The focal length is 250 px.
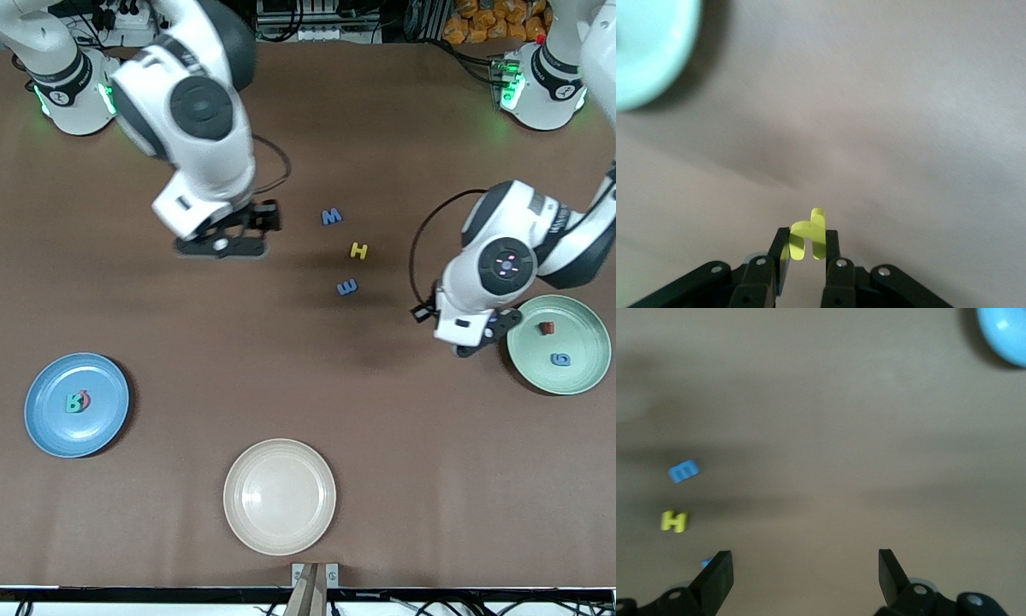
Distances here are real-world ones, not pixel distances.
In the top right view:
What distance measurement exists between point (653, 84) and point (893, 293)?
215 mm

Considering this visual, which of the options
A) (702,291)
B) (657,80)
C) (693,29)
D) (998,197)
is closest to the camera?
(702,291)

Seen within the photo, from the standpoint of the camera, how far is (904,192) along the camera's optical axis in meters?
0.226

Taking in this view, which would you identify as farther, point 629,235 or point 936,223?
point 629,235

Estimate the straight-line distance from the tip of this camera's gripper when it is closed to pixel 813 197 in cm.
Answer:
7.6

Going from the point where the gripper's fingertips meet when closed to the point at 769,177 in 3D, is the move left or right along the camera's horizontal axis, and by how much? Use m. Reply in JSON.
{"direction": "left", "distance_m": 0.040}

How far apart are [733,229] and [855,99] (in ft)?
0.591

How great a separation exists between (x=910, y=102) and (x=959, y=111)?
40mm

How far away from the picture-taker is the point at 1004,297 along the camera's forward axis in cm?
25.5

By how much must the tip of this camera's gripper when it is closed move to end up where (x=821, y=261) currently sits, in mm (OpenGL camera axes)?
(9, -48, -97)

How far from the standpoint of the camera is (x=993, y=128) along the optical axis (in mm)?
199

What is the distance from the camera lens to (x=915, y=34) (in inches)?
7.16

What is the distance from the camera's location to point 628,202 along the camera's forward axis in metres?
0.260

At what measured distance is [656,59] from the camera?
198 mm

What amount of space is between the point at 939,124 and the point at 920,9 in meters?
0.087

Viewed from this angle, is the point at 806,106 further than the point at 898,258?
No

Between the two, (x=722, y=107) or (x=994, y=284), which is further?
(x=994, y=284)

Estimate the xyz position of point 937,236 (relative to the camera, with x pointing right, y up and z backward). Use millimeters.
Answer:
(111, -77, -238)

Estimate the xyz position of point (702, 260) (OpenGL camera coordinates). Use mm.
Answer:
(-136, -117, -277)

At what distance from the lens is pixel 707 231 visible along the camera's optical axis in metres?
0.262

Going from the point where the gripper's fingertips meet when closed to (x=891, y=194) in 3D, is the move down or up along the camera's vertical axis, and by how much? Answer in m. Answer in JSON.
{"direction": "up", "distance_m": 0.027}

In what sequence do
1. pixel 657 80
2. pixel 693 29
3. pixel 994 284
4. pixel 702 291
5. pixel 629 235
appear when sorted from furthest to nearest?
pixel 629 235
pixel 994 284
pixel 657 80
pixel 693 29
pixel 702 291

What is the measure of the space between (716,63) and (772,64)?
0.047 metres

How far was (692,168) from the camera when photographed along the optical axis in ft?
0.779

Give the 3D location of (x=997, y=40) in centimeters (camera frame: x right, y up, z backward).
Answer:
(12.6, 8.4, -17.8)

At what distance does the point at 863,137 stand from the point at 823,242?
101mm

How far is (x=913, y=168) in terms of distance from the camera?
0.712 feet
